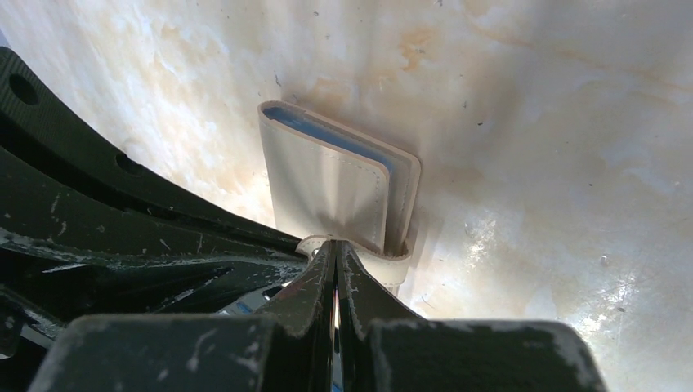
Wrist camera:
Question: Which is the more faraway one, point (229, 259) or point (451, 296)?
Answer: point (451, 296)

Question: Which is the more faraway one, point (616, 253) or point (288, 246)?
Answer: point (288, 246)

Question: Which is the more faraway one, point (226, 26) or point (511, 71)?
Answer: point (226, 26)

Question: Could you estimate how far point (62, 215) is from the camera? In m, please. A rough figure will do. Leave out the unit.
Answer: 0.08

